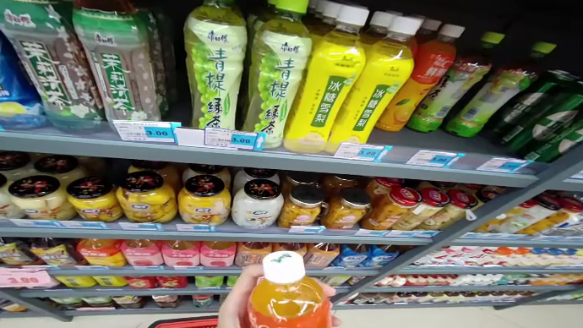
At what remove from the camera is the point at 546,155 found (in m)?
0.507

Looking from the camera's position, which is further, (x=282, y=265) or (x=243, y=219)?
(x=243, y=219)

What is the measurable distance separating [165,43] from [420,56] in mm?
377

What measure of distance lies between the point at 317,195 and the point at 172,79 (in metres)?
0.373

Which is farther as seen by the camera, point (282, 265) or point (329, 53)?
point (329, 53)

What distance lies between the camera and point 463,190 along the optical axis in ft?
2.118

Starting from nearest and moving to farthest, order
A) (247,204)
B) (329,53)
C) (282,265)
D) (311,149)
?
(282,265) < (329,53) < (311,149) < (247,204)

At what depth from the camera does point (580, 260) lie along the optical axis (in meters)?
1.044

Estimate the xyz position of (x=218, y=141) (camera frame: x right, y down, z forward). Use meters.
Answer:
(-0.100, -0.040, 0.364)

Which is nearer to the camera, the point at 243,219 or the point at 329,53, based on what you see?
the point at 329,53

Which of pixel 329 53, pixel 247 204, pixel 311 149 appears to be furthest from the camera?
pixel 247 204

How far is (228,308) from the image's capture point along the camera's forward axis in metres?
0.202

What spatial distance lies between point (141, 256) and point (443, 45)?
2.757 feet

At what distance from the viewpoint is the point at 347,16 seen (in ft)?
1.004

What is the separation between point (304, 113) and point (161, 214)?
0.387 metres

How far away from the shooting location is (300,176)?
60.0cm

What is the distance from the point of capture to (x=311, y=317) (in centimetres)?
17.9

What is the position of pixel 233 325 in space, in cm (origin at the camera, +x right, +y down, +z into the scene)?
(-4.7, 17.1, 19.2)

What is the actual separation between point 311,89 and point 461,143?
422 millimetres

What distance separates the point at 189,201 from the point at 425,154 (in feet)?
1.375

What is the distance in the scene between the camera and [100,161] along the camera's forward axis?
1.908 ft

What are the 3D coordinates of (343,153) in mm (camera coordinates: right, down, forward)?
(73, -19, 405)

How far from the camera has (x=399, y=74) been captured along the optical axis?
33.7cm
